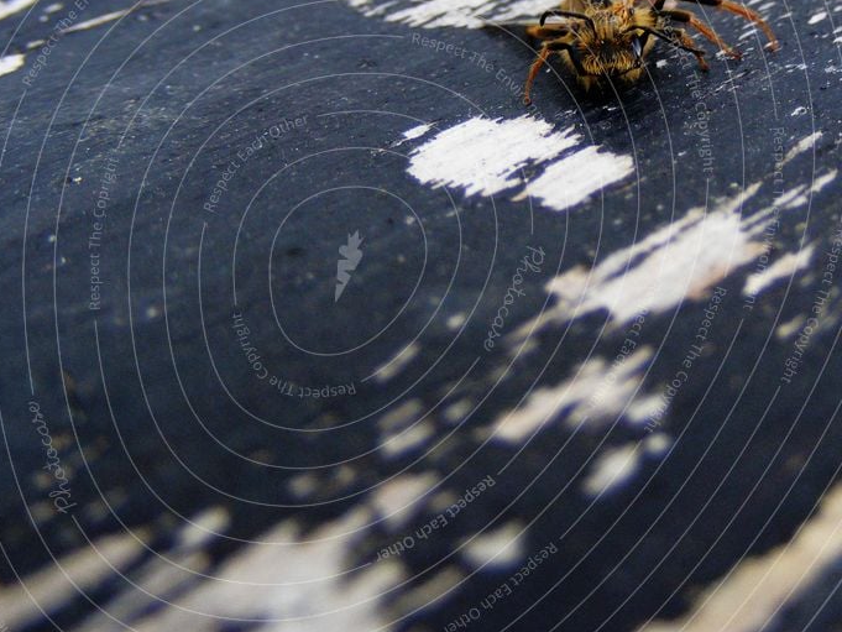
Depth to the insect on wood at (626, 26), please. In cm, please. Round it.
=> 9
